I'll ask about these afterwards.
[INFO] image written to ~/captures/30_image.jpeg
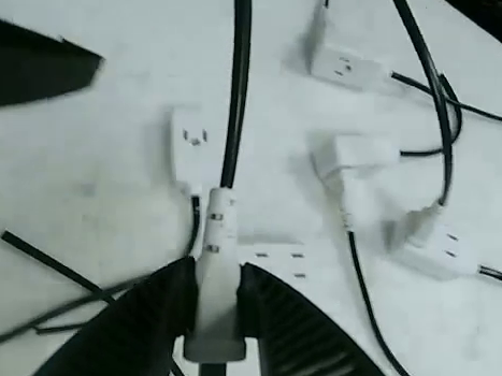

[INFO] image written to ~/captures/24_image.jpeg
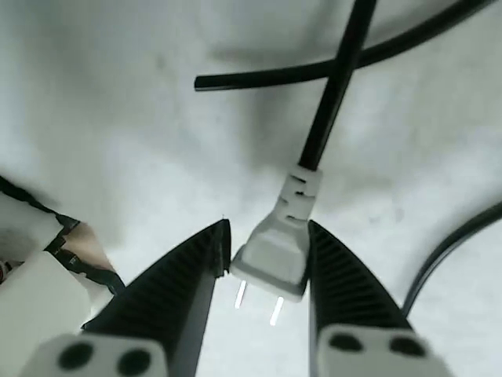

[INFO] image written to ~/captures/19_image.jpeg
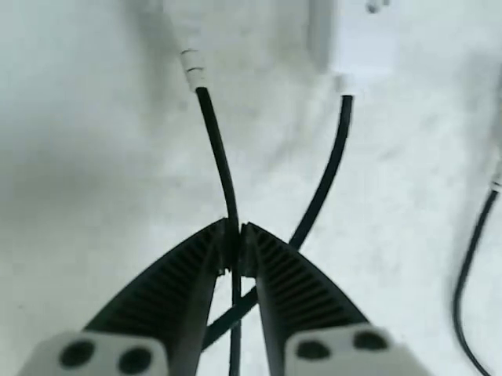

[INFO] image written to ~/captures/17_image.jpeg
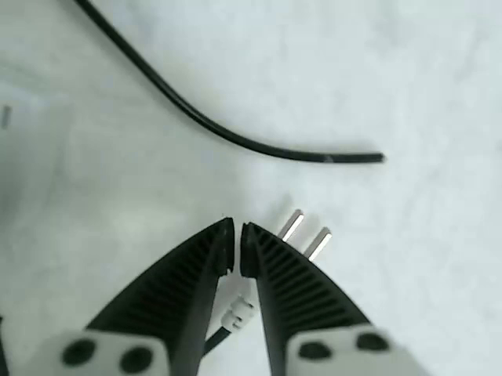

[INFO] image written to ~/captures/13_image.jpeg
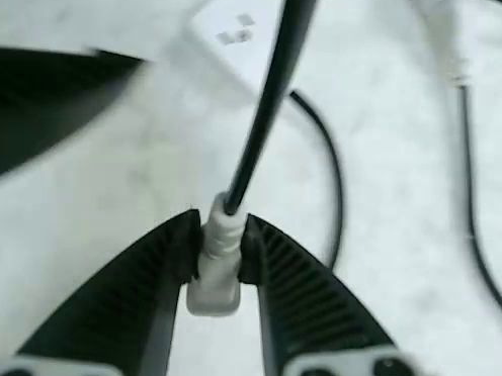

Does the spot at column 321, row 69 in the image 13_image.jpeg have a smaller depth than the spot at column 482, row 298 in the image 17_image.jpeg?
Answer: No
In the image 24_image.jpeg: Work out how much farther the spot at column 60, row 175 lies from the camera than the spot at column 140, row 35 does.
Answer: 0.050 m
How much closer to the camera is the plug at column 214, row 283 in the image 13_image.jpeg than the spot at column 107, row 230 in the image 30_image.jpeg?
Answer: 0.154 m
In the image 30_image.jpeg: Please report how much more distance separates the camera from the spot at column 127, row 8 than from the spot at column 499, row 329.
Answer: 0.073 m
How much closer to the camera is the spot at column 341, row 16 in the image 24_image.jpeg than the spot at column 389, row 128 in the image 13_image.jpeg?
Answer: 0.120 m
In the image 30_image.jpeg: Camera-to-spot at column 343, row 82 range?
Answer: 0.384 m
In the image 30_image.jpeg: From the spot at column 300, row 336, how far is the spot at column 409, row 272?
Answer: 0.233 m
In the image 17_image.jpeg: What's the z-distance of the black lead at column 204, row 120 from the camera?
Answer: 0.124 m
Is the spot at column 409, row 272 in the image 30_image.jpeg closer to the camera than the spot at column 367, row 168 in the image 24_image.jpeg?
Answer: No
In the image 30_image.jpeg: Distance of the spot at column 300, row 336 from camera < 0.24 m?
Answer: Yes
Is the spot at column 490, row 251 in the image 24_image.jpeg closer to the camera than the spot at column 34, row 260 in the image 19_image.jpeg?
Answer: Yes
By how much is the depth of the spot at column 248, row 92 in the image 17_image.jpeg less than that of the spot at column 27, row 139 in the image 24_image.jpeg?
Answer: 0.035 m
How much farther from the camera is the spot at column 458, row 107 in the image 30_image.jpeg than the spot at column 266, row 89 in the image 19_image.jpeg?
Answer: 0.232 m
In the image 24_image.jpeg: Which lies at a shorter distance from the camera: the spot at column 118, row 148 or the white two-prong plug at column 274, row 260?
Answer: The white two-prong plug at column 274, row 260
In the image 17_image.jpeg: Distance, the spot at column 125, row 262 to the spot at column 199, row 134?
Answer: 0.061 m
